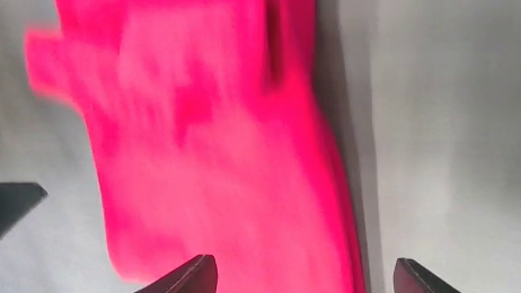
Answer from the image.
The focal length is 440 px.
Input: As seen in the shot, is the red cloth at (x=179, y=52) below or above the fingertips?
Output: Above.
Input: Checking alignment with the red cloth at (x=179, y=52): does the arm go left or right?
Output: left
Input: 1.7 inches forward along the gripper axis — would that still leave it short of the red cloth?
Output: Yep.
